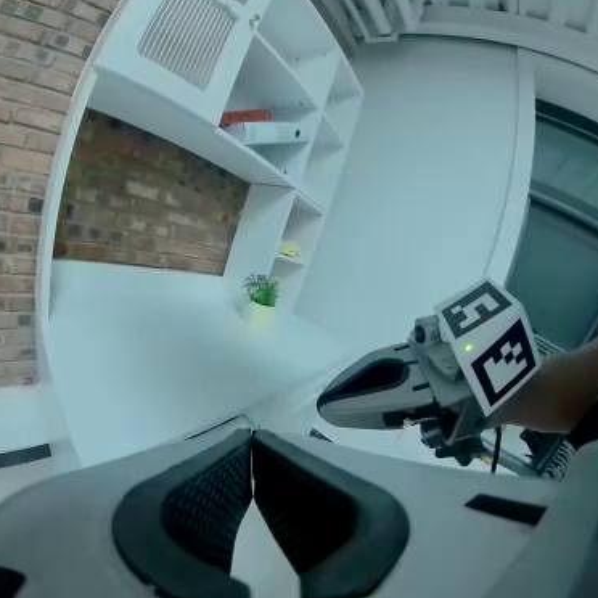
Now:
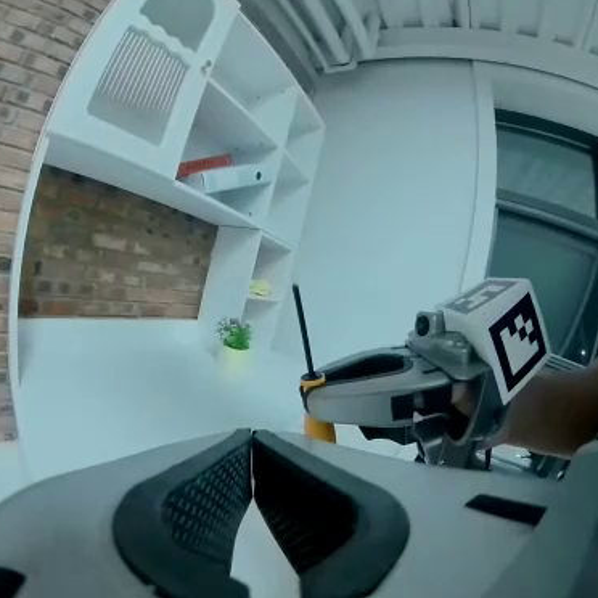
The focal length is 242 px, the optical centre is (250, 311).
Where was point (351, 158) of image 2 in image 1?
[388, 129]
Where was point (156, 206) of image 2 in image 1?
[191, 158]
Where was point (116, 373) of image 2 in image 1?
[145, 317]
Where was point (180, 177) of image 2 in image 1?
[223, 126]
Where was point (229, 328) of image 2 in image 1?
[256, 284]
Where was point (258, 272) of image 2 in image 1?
[287, 232]
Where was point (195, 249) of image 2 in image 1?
[224, 207]
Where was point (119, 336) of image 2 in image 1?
[147, 285]
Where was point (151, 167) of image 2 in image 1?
[197, 111]
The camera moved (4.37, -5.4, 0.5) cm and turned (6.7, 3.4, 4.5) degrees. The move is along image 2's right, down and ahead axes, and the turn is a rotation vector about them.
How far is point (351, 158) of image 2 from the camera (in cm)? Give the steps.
In image 1: (388, 129)
Lens distortion: too large to triangulate
Depth ≈ 121.8 cm
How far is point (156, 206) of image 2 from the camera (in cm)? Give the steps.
In image 1: (191, 158)
Lens distortion: too large to triangulate
Depth ≈ 83.8 cm
